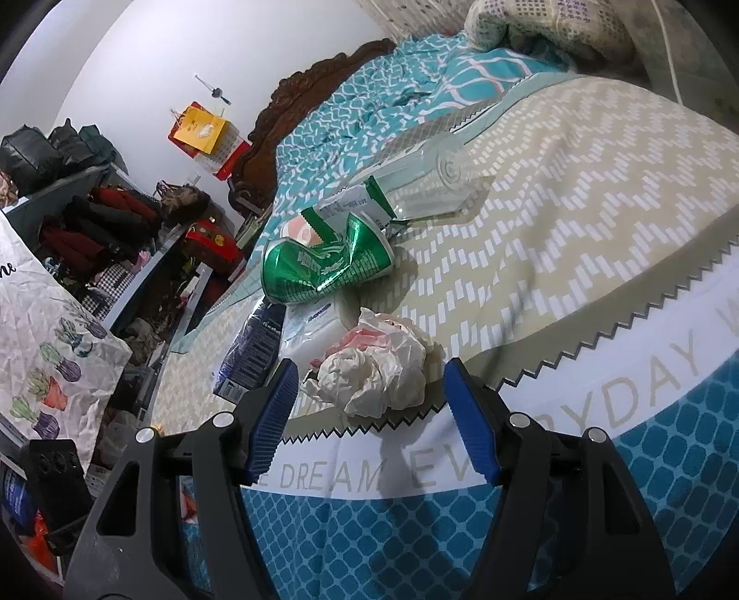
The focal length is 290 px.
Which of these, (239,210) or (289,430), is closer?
(289,430)

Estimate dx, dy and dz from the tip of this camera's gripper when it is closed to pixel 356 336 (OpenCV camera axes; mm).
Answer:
(-8, -16, 20)

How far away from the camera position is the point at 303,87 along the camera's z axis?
1631mm

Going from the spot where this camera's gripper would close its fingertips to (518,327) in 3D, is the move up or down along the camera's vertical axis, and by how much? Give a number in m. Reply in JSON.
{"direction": "up", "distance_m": 0.021}

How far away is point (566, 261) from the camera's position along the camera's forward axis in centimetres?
12.6

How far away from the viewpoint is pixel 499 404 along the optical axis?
3.25 inches

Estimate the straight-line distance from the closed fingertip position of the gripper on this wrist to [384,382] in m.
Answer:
0.008

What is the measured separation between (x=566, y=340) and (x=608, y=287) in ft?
0.116

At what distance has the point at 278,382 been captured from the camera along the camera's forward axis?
9.8 cm

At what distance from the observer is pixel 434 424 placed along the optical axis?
126mm

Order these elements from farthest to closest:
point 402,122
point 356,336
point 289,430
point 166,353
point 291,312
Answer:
point 166,353 → point 402,122 → point 291,312 → point 289,430 → point 356,336

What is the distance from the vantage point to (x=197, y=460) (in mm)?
55

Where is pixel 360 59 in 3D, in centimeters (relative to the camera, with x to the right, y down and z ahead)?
(-6.0, -176.5, 157.1)

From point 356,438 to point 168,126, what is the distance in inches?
100.05

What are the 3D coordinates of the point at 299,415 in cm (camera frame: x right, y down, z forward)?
(-5.3, 9.0, 20.0)

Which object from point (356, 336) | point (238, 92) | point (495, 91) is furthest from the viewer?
point (238, 92)

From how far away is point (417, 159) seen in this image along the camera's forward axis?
20.3 cm

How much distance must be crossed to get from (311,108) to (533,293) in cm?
215.8

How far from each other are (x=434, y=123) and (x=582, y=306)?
0.397 m

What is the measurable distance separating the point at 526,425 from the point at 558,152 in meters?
0.216

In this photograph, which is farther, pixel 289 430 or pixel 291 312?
pixel 291 312

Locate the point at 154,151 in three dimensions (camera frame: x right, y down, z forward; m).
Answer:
(-1.749, -1.189, 1.590)

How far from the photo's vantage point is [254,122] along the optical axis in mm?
1733

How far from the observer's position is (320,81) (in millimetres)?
1619

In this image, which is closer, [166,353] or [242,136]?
[166,353]

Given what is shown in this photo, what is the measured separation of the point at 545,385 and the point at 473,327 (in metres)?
0.054

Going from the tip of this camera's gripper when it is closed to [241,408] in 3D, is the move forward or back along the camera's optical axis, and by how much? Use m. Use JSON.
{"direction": "back", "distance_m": 0.046}
